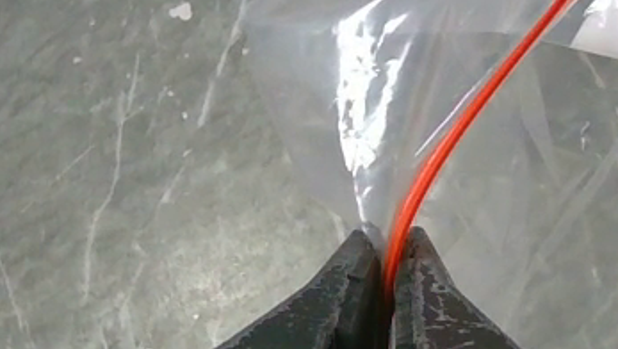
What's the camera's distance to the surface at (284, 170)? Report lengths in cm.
~39.3 centimeters
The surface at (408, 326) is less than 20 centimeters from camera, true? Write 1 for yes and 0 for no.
1
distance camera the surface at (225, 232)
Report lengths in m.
~0.391 meters
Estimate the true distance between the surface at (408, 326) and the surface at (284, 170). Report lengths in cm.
~30.2 centimeters
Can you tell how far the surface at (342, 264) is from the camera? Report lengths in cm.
~11.9 centimeters
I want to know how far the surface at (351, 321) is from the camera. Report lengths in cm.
~9.8 centimeters
